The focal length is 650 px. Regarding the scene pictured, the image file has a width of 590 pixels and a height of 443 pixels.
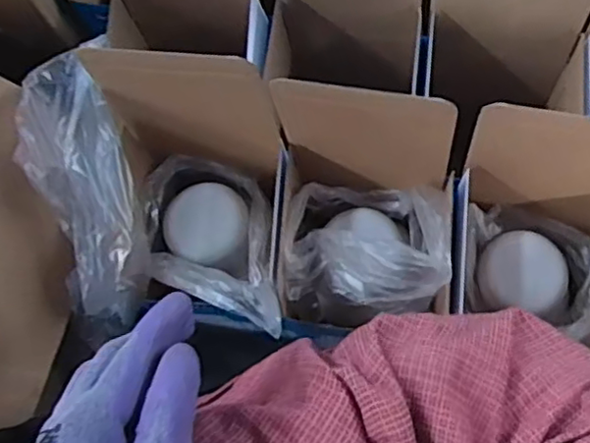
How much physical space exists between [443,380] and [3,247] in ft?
1.377

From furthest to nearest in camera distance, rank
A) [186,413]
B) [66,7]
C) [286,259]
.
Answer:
[66,7], [286,259], [186,413]

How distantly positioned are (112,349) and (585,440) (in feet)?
0.876

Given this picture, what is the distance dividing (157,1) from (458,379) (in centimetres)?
46.9

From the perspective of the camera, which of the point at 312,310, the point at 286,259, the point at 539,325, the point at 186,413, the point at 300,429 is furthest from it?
the point at 312,310

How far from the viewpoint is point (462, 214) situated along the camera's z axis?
516 millimetres

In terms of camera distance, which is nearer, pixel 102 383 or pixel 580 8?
pixel 102 383

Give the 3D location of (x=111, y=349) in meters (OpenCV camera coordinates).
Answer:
(-0.095, 0.067, 0.354)

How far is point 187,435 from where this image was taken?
32.1 centimetres

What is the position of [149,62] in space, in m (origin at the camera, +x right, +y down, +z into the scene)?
(-0.104, -0.115, 0.477)

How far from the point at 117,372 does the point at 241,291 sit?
0.212m

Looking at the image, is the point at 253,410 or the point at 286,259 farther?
the point at 286,259

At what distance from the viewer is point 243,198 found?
63.0cm

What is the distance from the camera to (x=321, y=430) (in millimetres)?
353

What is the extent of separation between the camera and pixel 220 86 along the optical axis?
1.647ft

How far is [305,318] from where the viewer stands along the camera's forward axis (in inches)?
22.94

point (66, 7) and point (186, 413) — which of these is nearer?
point (186, 413)

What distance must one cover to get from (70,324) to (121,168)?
0.190 metres

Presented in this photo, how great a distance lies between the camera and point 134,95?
538 millimetres

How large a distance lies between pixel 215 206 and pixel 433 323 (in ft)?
0.916

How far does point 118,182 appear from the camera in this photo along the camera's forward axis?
1.701 ft

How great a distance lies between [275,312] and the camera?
539 millimetres

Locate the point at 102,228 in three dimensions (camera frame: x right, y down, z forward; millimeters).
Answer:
(-149, 5, 527)
